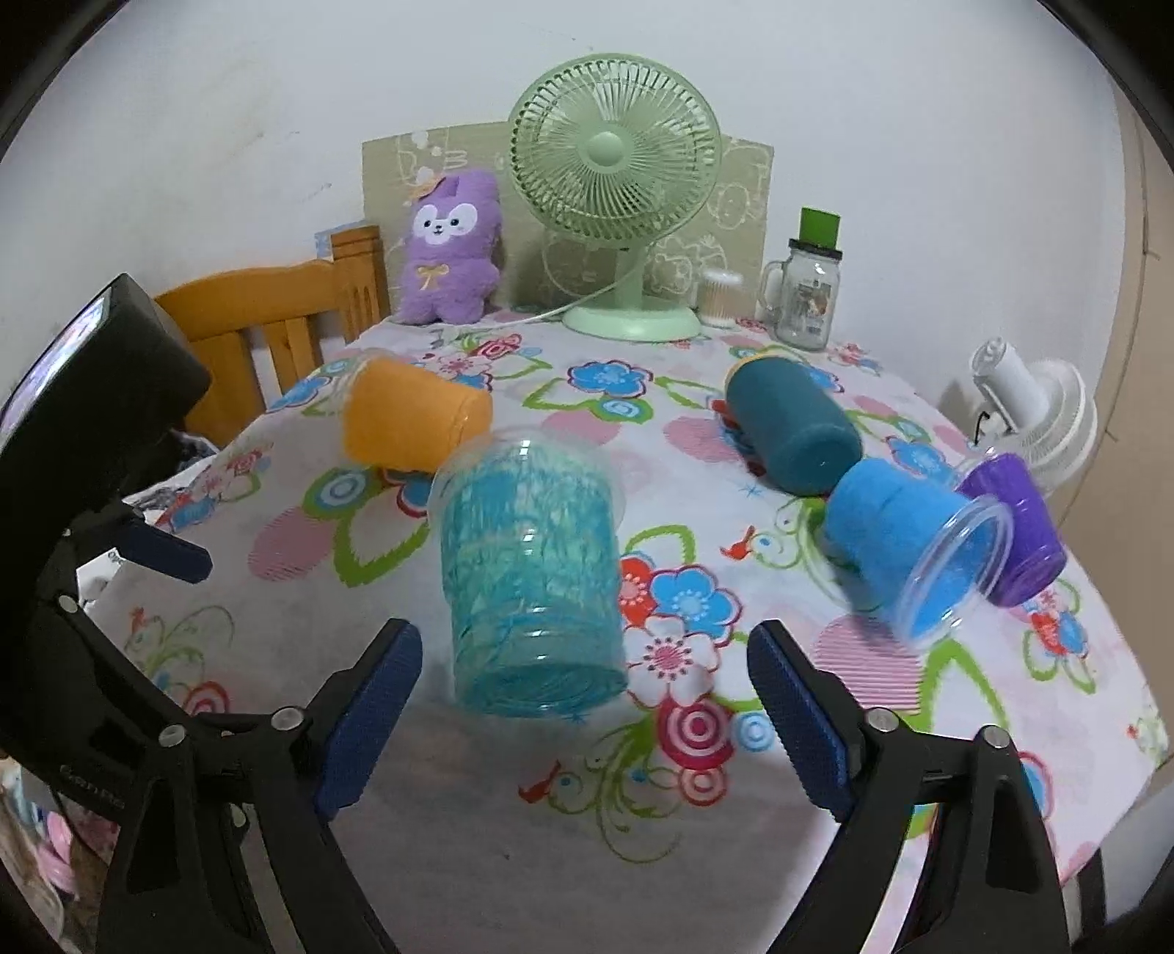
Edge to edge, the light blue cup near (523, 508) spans 2.2 inches.
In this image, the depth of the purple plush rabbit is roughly 19.6 inches.
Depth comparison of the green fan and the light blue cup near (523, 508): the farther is the green fan.
